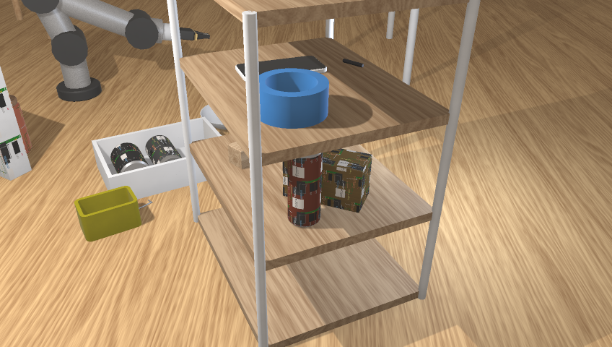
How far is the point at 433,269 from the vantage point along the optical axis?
1050 millimetres

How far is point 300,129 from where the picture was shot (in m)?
0.733

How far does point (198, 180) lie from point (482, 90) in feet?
3.522

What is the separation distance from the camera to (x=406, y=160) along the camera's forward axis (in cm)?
141.8

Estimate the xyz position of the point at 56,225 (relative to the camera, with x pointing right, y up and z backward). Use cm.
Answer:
(-54.7, -11.3, -115.4)

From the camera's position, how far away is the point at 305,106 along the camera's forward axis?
72.2 cm

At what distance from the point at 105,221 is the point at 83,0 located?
84.5cm

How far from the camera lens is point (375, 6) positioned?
64.0cm

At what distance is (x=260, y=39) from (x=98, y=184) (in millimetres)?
1207

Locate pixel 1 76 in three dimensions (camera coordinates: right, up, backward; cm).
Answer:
(-70.0, 22.2, -121.0)

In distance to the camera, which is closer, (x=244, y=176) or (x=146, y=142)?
(x=244, y=176)

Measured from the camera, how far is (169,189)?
127.4 cm

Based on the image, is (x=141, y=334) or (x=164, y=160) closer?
(x=141, y=334)

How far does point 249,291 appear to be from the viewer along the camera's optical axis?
966 mm

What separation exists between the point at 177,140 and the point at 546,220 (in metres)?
0.950

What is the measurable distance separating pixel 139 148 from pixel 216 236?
435 millimetres

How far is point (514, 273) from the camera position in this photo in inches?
41.06

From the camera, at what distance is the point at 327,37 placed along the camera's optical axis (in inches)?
42.88

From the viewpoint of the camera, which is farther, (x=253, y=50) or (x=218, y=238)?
(x=218, y=238)

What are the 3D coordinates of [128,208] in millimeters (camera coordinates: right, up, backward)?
(-378, -74, -1118)

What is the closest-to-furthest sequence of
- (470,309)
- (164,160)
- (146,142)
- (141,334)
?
1. (141,334)
2. (470,309)
3. (164,160)
4. (146,142)

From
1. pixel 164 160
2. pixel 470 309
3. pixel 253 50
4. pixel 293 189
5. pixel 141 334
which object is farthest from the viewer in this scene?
pixel 164 160

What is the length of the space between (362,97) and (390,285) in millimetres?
370
